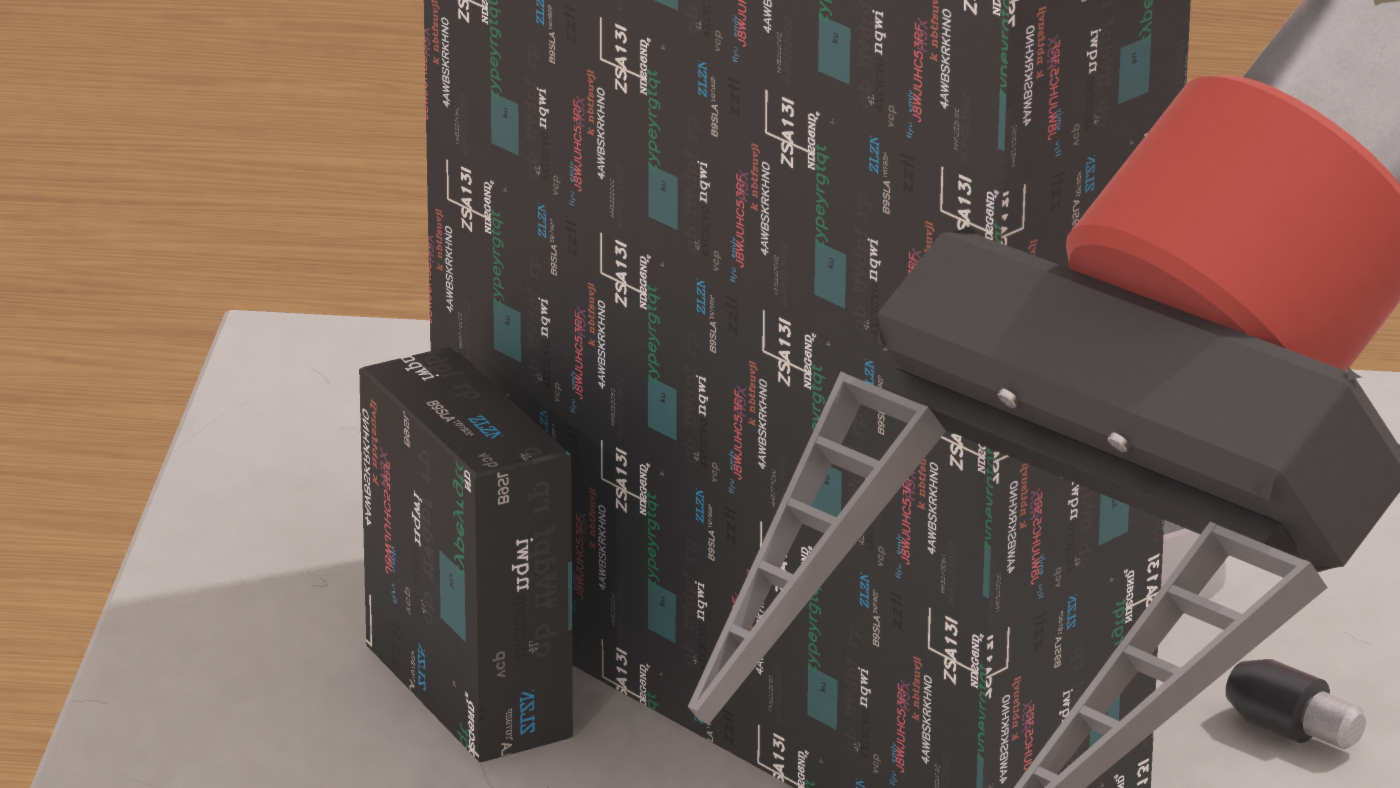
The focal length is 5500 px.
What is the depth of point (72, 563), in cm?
303.9
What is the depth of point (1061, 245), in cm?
126.6
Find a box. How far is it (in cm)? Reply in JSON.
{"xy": [467, 552], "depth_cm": 135.8}
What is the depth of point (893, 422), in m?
1.30
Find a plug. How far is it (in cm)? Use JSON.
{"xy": [1293, 703], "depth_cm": 138.4}
